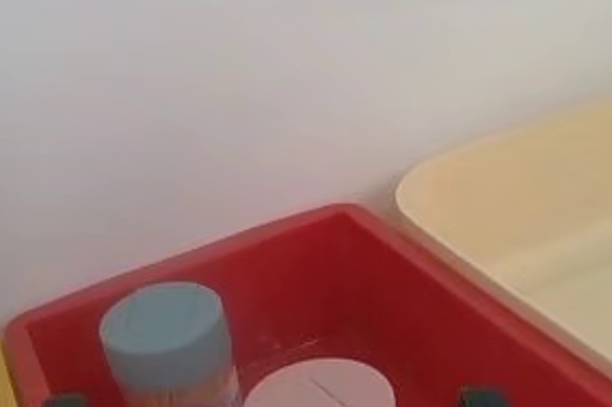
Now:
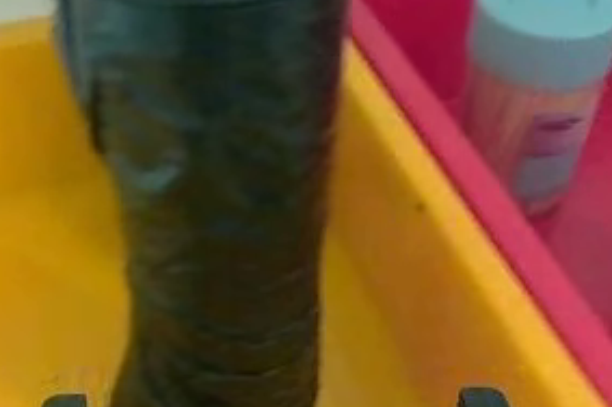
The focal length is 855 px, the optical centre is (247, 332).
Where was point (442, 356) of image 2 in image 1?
out of view
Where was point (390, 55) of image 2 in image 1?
[36, 386]
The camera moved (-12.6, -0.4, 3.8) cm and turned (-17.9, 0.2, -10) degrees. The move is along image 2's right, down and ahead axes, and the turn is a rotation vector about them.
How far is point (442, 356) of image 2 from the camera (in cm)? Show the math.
In image 1: out of view, so can't triangulate
Depth ≈ 25.1 cm
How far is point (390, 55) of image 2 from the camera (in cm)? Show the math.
In image 1: (36, 386)
Lens distortion: small
Corrected for the turn = (36, 386) rotated by (17.9, -0.2, 10) degrees = (43, 76)
Disparity in x = 43 - 390 = -347 px
Pixels from centre = 43 - 247 = -204 px
Depth = (focal length * move right - pixels from centre * move ahead) / disparity = (855 * (-12.6) - (-204) * 3.8) / (-347) = (-10773 - (-775.2)) / (-347) = -9997.8 / (-347) = 28.8 cm
